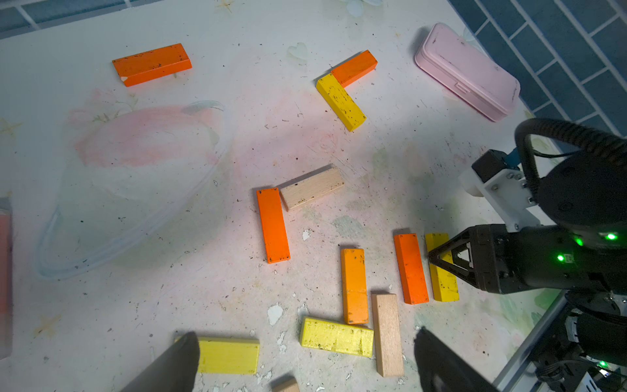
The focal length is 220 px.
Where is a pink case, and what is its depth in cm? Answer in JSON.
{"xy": [449, 59], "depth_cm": 38.2}
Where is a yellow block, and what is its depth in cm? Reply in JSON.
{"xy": [329, 87], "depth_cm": 33.6}
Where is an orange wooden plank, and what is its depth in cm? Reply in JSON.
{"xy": [349, 71], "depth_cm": 35.1}
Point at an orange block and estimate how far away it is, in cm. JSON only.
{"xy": [142, 67], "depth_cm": 28.6}
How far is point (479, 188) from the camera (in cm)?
25.1
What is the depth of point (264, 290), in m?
0.27
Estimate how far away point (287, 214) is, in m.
0.30
